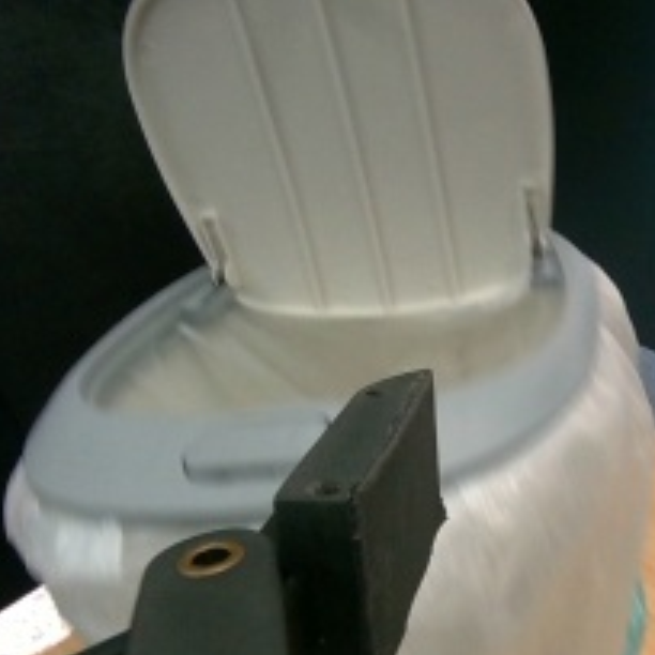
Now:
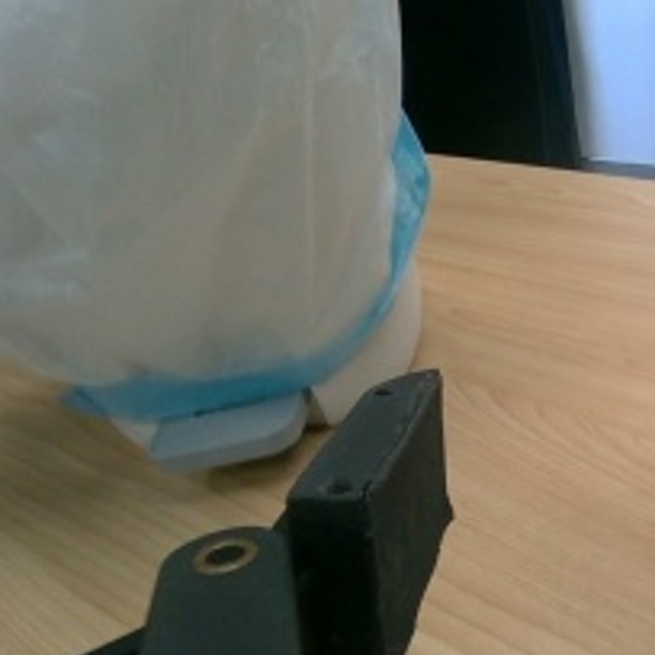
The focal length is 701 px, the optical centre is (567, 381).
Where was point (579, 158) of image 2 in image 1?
out of view
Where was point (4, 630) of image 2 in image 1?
out of view
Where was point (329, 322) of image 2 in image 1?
out of view
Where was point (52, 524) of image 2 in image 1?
out of view
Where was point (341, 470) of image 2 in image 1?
on the gripper
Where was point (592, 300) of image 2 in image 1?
out of view
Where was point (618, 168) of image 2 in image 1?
out of view
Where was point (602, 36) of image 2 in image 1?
out of view
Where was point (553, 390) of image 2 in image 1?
out of view
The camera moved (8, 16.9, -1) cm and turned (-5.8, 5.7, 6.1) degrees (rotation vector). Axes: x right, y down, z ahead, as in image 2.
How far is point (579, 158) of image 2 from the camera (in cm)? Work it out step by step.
Match in image 1: out of view, so can't triangulate
Estimated depth ~ 200.1 cm
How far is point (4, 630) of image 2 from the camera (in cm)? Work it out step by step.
Match in image 1: out of view, so can't triangulate
Estimated depth ~ 27.7 cm
